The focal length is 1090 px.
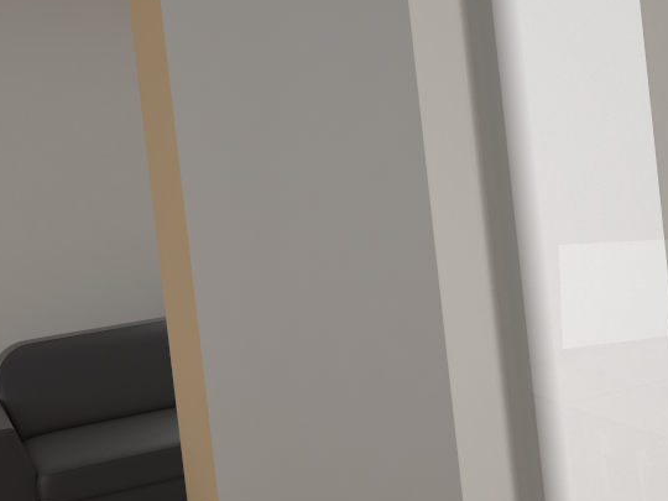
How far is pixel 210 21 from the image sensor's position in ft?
6.48

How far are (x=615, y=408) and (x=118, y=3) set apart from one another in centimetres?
523

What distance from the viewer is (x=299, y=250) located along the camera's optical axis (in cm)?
207

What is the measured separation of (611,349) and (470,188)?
26 cm

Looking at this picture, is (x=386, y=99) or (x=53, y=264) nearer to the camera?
(x=386, y=99)

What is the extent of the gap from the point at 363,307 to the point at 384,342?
8 cm

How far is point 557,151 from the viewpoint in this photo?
3.57 feet

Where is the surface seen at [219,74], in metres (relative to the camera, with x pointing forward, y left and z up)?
(1.99, 0.21, 0.32)

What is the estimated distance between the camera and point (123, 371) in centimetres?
498

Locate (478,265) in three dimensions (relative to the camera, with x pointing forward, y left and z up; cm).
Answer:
(123, -16, -2)

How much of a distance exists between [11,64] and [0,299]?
4.06 feet

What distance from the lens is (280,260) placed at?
6.74ft

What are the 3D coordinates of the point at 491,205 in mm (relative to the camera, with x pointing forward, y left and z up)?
(1210, -175, 50)

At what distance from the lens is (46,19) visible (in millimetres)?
5721

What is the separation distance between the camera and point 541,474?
1213mm

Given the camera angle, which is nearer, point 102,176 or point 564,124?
point 564,124

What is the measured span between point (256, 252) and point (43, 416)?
307cm

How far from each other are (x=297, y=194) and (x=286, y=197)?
23 millimetres

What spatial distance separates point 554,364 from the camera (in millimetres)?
1154

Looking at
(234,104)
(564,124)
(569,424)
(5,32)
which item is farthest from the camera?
(5,32)

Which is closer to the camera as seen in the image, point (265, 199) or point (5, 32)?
point (265, 199)

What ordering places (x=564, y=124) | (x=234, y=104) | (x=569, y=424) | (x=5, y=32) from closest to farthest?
(x=564, y=124), (x=569, y=424), (x=234, y=104), (x=5, y=32)

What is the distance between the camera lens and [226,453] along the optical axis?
2.03 m
